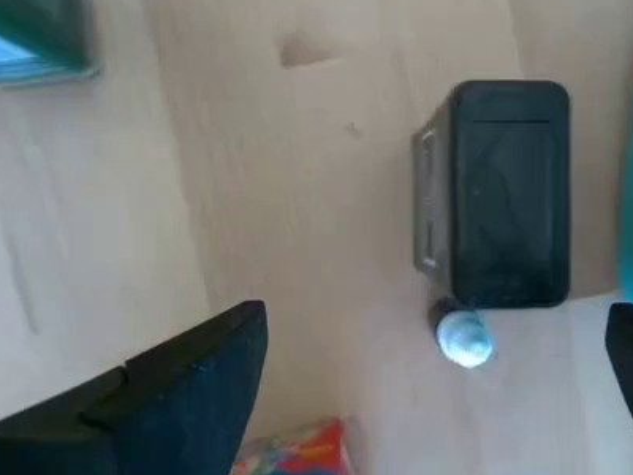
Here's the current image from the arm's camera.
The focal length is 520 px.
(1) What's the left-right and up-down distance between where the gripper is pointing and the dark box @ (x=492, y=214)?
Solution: 13 mm to the right, 17 mm up
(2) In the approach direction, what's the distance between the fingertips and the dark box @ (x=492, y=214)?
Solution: roughly 23 mm
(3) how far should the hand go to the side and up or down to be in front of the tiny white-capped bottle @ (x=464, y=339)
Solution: 13 mm to the right, 37 mm down
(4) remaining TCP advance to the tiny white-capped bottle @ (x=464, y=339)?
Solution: roughly 55 mm
